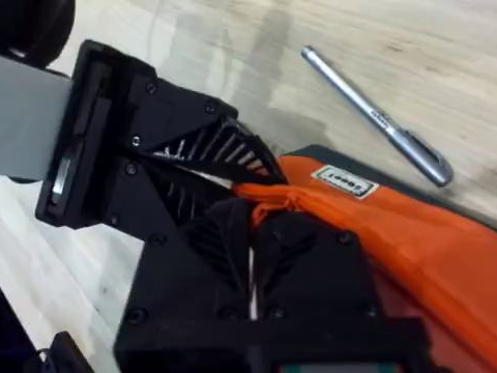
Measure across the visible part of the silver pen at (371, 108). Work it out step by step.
Physical size ≈ 14.1 cm
Edges: (306, 47), (450, 181)
Size in the image = √((450 − 306)² + (181 − 47)²) = 197 px
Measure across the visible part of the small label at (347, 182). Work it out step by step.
Physical size ≈ 3.4 cm
Edges: (318, 170), (370, 192)
Size in the image = √((370 − 318)² + (192 − 170)²) = 56 px
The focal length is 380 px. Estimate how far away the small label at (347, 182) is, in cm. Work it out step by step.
Distance from the camera = focal length × physical size / size in the image = 380 × 3.4 / 56 = 23.1 cm
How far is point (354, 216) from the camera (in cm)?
18.9
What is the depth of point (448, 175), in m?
0.233
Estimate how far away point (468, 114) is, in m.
0.235
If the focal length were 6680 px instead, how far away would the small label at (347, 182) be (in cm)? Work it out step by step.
Distance from the camera = focal length × physical size / size in the image = 6680 × 3.4 / 56 = 405.6 cm
